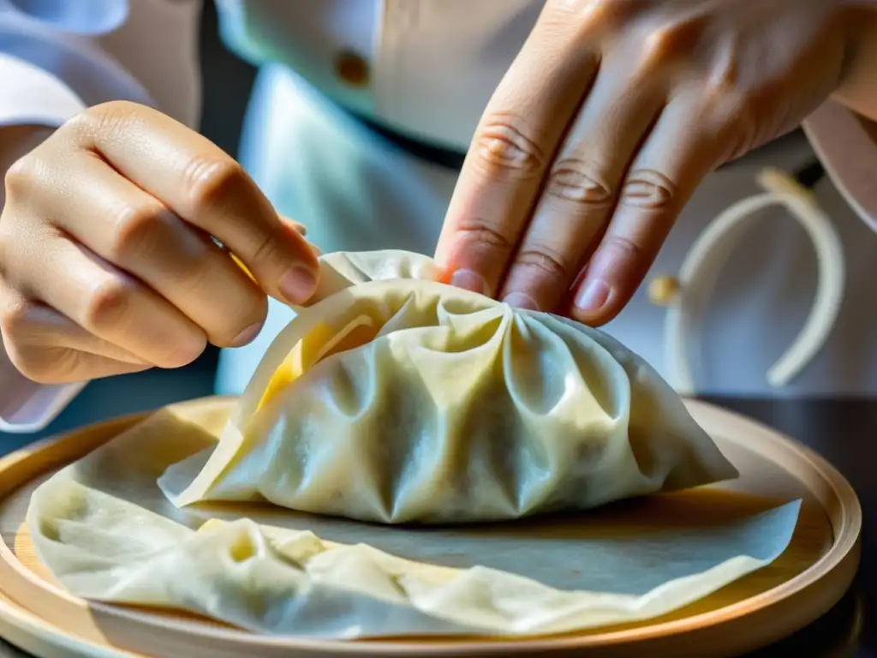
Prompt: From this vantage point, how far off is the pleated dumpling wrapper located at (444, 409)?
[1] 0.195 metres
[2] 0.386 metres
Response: 2

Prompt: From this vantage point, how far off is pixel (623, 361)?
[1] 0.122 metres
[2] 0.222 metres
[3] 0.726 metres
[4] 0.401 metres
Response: 4

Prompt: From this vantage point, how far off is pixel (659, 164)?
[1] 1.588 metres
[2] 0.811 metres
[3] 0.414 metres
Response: 3

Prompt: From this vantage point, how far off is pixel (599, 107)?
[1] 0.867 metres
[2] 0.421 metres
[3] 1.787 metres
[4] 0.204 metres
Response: 2

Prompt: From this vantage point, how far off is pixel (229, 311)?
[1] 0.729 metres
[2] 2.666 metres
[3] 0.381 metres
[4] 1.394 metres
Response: 3

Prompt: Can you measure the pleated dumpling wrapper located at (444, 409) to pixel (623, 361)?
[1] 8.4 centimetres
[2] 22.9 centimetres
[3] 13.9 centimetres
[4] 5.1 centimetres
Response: 4

